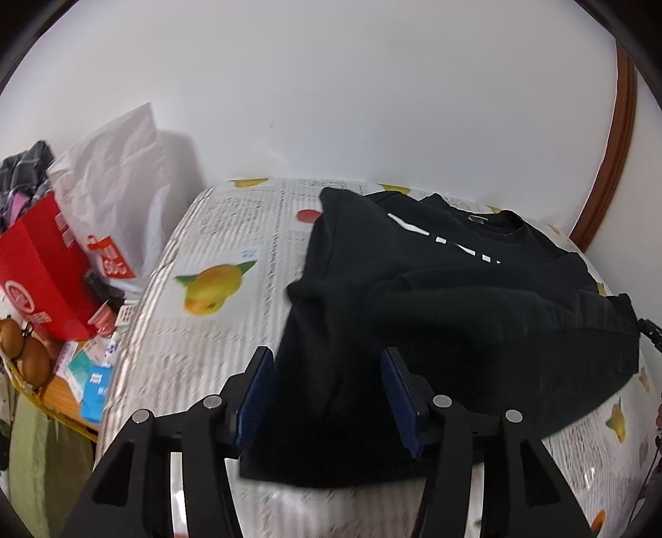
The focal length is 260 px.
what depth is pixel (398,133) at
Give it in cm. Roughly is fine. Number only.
35
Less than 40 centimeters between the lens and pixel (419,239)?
yes
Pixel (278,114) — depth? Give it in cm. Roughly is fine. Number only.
32
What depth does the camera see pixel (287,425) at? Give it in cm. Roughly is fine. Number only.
13
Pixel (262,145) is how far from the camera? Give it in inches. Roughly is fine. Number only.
14
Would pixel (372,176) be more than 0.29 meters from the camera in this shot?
yes
